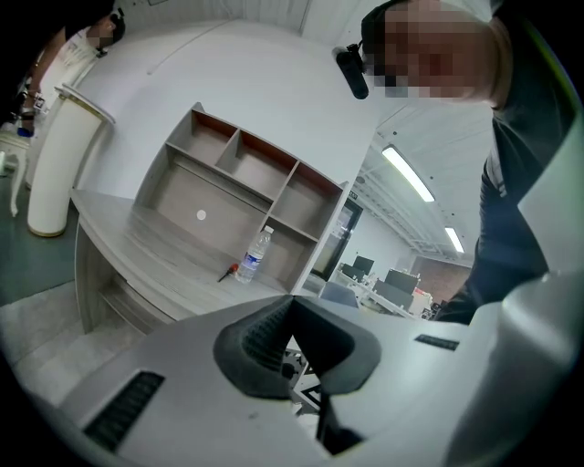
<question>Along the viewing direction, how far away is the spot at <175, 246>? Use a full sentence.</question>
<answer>The depth at the spot at <175, 246> is 40.0 centimetres.</answer>
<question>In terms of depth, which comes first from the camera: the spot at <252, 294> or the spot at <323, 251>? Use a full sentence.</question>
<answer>Depth-wise, of the spot at <252, 294> and the spot at <323, 251>, the nearer is the spot at <252, 294>.</answer>
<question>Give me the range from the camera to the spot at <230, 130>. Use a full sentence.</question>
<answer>From where the picture was taken, the spot at <230, 130> is about 52.9 centimetres away.</answer>
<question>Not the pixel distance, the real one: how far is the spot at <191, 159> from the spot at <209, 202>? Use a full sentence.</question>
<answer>Measured in 3D, the distance from the spot at <191, 159> to the spot at <209, 202> is 22.9 centimetres.</answer>
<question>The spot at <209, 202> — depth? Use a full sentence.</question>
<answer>Looking through the camera, the spot at <209, 202> is about 60.4 centimetres away.</answer>
